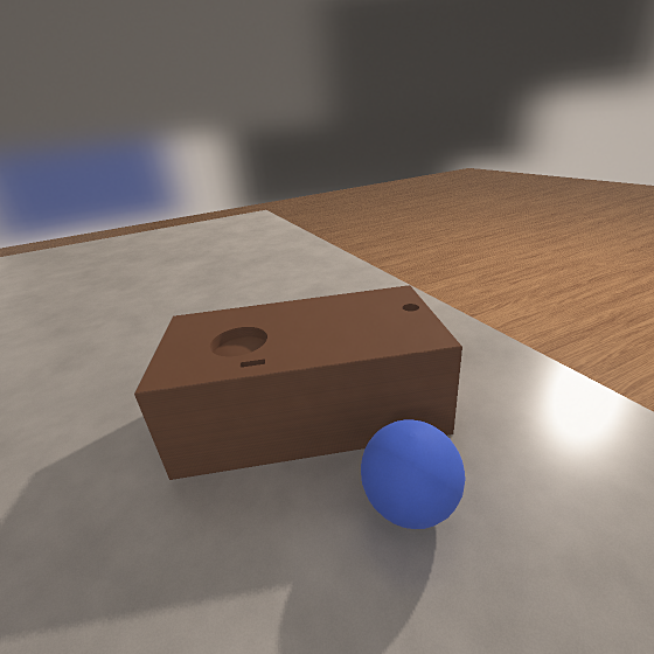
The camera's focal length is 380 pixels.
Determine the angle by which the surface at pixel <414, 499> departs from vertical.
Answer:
23 deg
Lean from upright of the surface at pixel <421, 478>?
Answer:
43 deg
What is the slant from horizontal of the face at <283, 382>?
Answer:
90 deg
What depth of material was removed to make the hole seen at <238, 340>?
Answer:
0.9 centimeters
